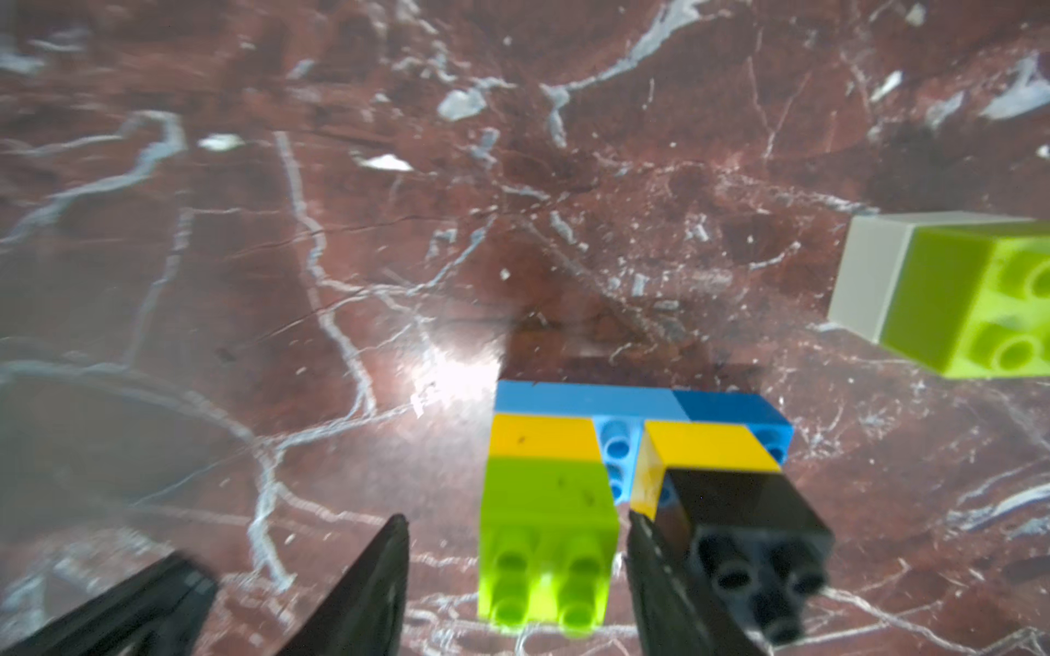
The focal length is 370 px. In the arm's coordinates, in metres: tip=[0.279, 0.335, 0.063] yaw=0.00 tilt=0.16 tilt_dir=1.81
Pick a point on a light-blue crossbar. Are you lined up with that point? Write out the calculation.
Light-blue crossbar: at (591, 400)
Going straight down, the gripper lands at: (519, 532)
Error right in the picture ≈ 0.023 m
Error up in the picture ≈ 0.016 m
Picture right, in the arm's axes = (cos(yaw), sin(yaw)) = (cos(0.00), sin(0.00)) = (1.000, 0.000)
Picture up, in the arm's axes = (-sin(yaw), cos(yaw)) = (0.000, 1.000)
Move = error right × picture right + error up × picture up = 0.023 × (1.000, 0.000) + 0.016 × (0.000, 1.000) = (0.023, 0.016) m
Goal = tip + move = (0.279, 0.335) + (0.023, 0.016) = (0.302, 0.351) m
Distance to move = √(0.023² + 0.016²) = 0.028 m
Lined up (within 0.02 m)? 0.028 ≥ 0.02, so no
